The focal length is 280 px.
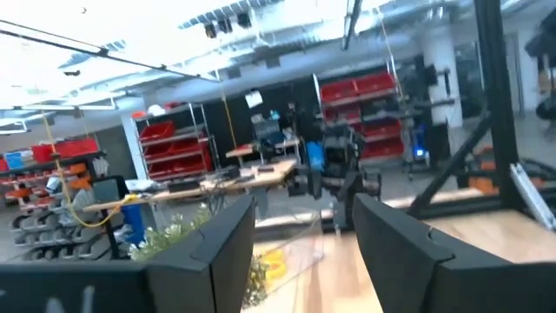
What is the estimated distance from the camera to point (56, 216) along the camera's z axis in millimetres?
2573

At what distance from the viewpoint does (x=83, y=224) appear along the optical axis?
2.418 meters

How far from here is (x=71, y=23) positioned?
10.609 ft

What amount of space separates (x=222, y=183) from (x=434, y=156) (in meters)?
2.772

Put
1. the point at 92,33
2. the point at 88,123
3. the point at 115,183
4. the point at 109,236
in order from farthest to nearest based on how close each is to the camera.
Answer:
the point at 88,123, the point at 92,33, the point at 109,236, the point at 115,183

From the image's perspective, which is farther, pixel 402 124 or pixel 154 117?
pixel 154 117

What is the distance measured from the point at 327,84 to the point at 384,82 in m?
0.834

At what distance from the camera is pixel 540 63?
374.9cm

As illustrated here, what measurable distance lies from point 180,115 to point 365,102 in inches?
118.87

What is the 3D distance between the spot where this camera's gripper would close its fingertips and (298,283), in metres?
0.505

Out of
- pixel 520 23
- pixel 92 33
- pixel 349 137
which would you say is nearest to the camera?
pixel 349 137

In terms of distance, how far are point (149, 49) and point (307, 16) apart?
2.355 meters

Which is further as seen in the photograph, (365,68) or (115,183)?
(365,68)

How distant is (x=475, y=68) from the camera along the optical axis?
3638 millimetres

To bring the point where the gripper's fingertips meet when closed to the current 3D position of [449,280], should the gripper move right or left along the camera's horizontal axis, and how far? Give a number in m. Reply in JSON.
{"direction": "right", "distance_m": 0.023}

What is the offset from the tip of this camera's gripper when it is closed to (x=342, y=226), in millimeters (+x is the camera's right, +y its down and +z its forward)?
(154, 159, 631)

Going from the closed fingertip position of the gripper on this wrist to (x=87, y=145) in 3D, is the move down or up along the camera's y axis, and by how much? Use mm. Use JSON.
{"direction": "up", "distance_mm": 143}

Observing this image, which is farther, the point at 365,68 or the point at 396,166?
the point at 365,68

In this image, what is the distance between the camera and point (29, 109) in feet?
14.613

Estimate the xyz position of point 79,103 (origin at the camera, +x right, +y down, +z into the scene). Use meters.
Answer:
(-3.460, -0.960, 4.797)

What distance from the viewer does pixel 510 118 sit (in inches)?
25.13

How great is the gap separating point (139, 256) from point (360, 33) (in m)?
4.730

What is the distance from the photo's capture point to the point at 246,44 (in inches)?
182.60

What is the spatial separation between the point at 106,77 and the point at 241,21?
2.573 metres

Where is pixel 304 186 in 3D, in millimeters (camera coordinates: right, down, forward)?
(52, 59, 603)

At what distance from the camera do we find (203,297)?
0.055 metres

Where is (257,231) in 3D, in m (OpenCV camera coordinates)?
(-0.068, 0.217, 0.837)
